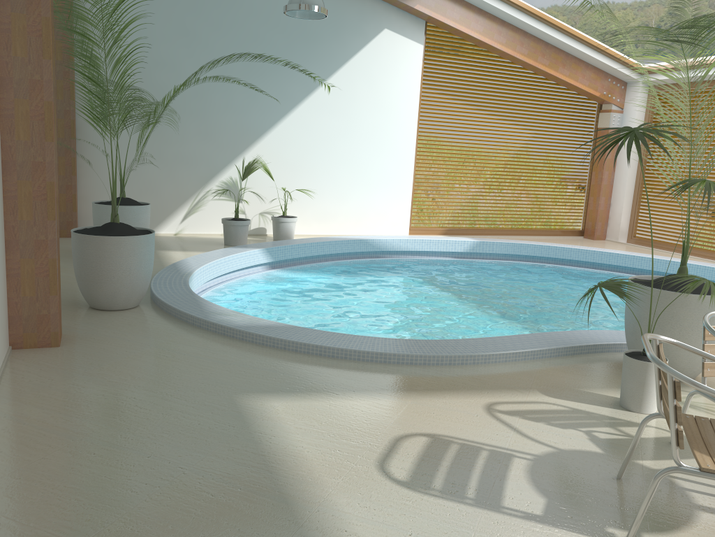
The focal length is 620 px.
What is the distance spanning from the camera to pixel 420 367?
426 centimetres

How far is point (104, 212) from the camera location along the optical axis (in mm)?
7156

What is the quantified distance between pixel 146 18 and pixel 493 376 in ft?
24.3

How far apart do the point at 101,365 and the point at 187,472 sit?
59.5 inches

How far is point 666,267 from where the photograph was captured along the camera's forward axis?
9724mm

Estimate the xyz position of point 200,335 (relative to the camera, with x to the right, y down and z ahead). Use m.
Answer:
(-1.18, 0.50, 4.65)

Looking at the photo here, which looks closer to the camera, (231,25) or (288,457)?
(288,457)

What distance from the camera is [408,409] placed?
3539 mm

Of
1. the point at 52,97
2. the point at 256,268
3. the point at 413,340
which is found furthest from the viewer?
the point at 256,268

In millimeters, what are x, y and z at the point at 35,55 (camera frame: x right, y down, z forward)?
(-1984, -1312, 3820)

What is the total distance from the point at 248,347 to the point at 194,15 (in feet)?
21.2

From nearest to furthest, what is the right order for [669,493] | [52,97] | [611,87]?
1. [669,493]
2. [52,97]
3. [611,87]

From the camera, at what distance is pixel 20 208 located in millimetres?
3949

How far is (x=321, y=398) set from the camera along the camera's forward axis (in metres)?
3.62

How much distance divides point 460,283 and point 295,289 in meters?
2.38

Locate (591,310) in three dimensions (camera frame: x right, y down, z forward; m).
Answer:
(2.81, 0.50, 7.44)

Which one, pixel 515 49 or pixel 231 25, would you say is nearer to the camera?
pixel 231 25

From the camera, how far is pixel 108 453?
2833 mm

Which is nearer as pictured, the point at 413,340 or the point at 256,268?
the point at 413,340

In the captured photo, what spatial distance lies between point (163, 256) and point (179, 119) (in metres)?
2.60

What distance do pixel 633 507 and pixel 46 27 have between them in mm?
4154

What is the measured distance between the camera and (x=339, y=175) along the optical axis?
408 inches

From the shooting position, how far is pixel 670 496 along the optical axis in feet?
9.08
